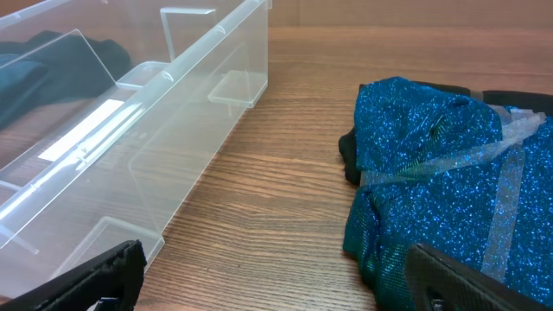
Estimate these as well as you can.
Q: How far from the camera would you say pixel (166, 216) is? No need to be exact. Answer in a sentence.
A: I'd estimate 25 centimetres.
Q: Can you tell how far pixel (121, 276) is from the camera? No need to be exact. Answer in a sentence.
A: I'd say 8 centimetres.
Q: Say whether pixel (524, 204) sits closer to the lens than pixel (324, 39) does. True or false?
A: True.
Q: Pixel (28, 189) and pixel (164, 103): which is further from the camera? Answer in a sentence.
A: Pixel (164, 103) is more distant.
